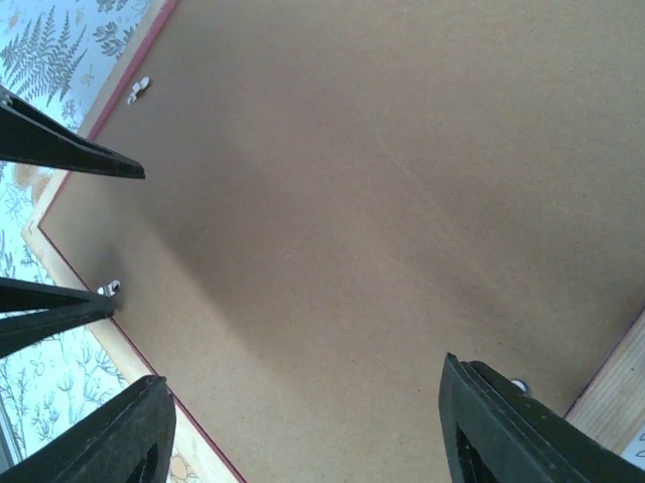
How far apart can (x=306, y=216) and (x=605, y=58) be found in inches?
5.35

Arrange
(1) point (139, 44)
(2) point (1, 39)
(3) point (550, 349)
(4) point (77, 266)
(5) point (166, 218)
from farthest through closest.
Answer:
(2) point (1, 39) > (1) point (139, 44) > (4) point (77, 266) > (5) point (166, 218) > (3) point (550, 349)

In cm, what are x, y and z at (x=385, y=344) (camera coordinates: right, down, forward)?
(2.5, 4.2, 17.8)

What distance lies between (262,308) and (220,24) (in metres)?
0.19

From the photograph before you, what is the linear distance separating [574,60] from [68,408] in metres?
0.33

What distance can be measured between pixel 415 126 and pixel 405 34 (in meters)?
0.05

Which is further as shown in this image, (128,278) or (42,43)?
(42,43)

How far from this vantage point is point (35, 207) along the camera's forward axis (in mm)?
314

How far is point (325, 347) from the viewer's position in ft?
0.62

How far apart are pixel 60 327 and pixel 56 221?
12.3 centimetres

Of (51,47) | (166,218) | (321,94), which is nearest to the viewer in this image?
(321,94)

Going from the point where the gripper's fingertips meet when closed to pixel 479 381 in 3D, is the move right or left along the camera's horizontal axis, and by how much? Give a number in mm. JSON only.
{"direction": "right", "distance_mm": 33}

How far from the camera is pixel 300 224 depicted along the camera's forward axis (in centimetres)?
20.8

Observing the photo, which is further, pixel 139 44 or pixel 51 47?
pixel 51 47

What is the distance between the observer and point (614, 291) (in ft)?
0.50

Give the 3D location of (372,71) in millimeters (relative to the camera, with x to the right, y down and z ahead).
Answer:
(24, -84, 217)

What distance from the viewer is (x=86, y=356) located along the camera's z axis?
26.7cm

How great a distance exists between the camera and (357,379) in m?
0.18

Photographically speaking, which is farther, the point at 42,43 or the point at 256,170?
the point at 42,43

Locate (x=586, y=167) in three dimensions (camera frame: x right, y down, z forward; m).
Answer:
(0.099, -0.028, 0.169)

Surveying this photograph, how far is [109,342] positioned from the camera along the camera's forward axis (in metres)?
0.24

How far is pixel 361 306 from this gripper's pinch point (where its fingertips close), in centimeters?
9.4

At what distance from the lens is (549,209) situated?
169 millimetres

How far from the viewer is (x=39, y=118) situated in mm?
194

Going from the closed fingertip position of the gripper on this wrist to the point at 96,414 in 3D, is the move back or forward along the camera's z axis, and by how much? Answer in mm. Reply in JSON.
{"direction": "back", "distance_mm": 26}

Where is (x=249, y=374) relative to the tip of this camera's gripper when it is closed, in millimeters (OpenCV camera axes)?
(-30, 28, 106)

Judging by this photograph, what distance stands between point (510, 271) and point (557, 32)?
4.06 inches
